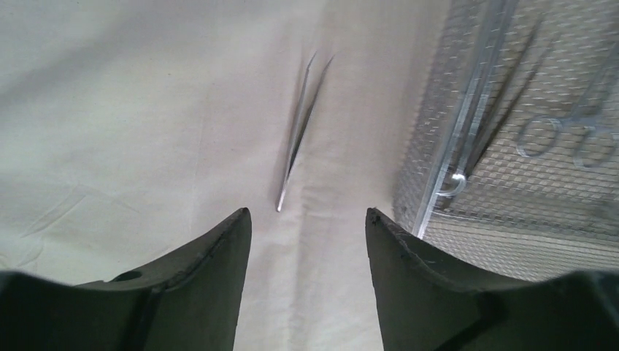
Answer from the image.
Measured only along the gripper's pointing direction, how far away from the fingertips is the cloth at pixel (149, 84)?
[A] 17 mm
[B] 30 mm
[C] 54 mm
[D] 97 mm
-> [D]
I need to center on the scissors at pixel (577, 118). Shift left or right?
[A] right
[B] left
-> [A]
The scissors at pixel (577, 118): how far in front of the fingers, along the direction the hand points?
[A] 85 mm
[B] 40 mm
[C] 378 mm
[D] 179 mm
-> [A]
